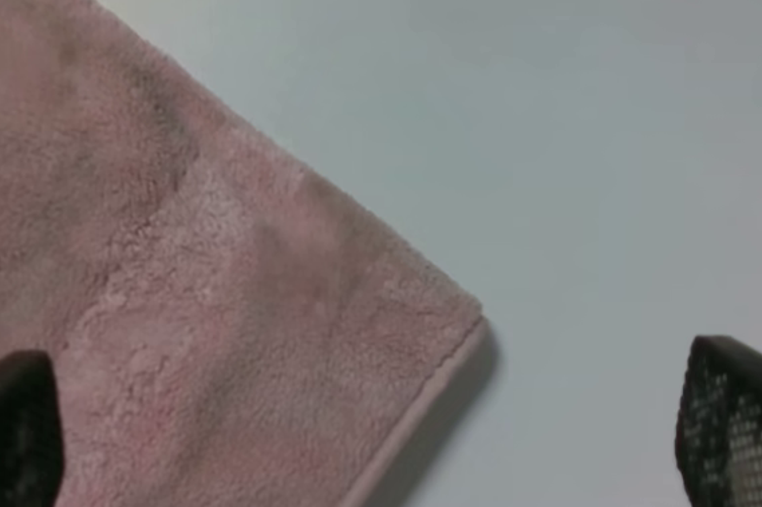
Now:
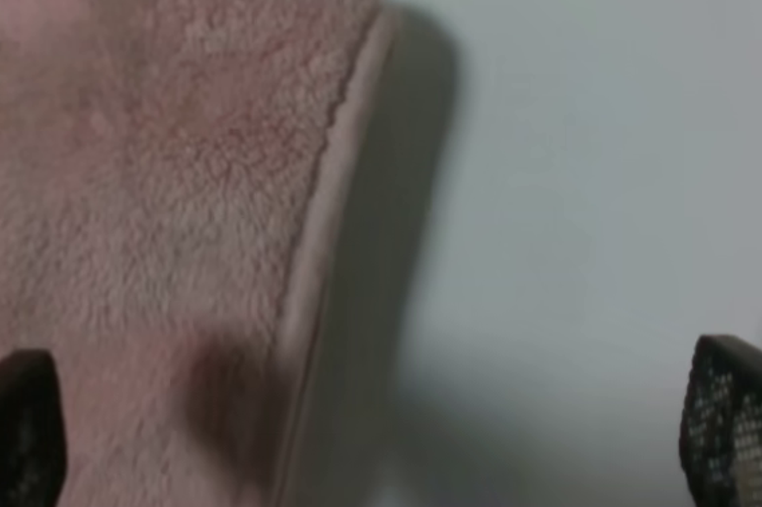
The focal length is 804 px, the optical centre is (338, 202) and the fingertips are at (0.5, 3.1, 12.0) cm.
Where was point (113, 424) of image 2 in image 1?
[246, 481]
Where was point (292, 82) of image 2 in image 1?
[432, 335]
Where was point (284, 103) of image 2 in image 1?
[422, 343]
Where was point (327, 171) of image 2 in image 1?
[426, 390]
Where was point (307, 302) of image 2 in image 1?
[386, 459]
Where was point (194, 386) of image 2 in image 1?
[304, 480]
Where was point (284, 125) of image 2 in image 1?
[416, 354]
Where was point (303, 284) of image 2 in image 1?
[390, 447]
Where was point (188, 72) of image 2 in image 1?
[376, 303]
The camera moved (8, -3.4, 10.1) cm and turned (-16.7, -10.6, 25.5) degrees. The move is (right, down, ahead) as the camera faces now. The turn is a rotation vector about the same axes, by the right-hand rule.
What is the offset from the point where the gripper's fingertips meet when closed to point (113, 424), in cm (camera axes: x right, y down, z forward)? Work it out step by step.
In image 1: (246, 481)
Lens distortion: small
With the camera's turn undone = (246, 481) rotated by (16.7, 10.6, -25.5) degrees = (465, 223)
Shift in x = 465 − 113 = 352 px
Pixels from centre = 465 − 338 = 127 px
Depth = (focal length × move right − pixels from centre × move ahead) / shift = (804 × 8 − 127 × 10.1) / 352 = (6432 − 1282.7) / 352 = 5149.3 / 352 = 14.6 cm
Right of the camera = (x − centre x) × depth / focal length = (113 − 338) × 14.6 / 804 = -4.1 cm
Down from the camera = (y − centre y) × depth / focal length = (424 − 202) × 14.6 / 804 = 4.0 cm
Offset = (right, down, depth) − fingertips = (-4.1, 4.0, 14.6) − (0.5, 3.1, 12.0) = (-4.6, 0.9, 2.6) cm
If I closed now, would that point be between the fingertips? no
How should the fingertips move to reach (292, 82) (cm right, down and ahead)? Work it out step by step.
In image 1: (432, 335)
Lens distortion: small
With the camera's turn undone = (432, 335) rotated by (16.7, 10.6, -25.5) degrees = (583, 16)
Shift in x = 583 − 292 = 291 px
Pixels from centre = 583 − 338 = 245 px
Depth = (focal length × move right − pixels from centre × move ahead) / shift = (804 × 8 − 245 × 10.1) / 291 = (6432 − 2474.5) / 291 = 3957.5 / 291 = 13.6 cm
Right of the camera = (x − centre x) × depth / focal length = (292 − 338) × 13.6 / 804 = -0.8 cm
Down from the camera = (y − centre y) × depth / focal length = (82 − 202) × 13.6 / 804 = -2.0 cm
Offset = (right, down, depth) − fingertips = (-0.8, -2.0, 13.6) − (0.5, 3.1, 12.0) = (-1.3, -5.1, 1.6) cm
If I closed now, would that point be between the fingertips? no
